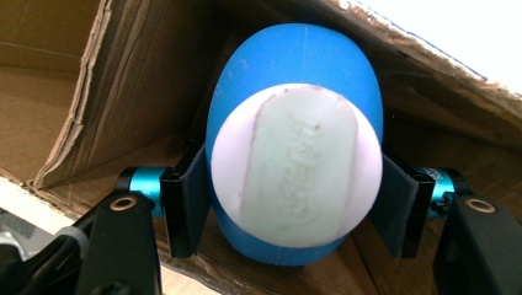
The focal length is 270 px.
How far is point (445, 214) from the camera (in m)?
0.08
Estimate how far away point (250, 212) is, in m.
0.07
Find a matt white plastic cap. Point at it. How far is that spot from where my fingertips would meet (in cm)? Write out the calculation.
Where the fingertips would meet: at (283, 165), depth ~ 11.4 cm
Matt white plastic cap: at (296, 165), depth ~ 6.6 cm
Ahead = object depth - fingertip depth = 6.6 - 11.4 = -4.8 cm
Right of the fingertips ~ -0.1 cm
Down from the fingertips ~ -0.3 cm
Straight-line distance = sqrt(ahead**2 + right**2 + down**2) = sqrt((-4.8)**2 + (-0.1)**2 + (-0.3)**2) = 4.8 cm
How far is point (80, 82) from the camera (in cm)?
8.1
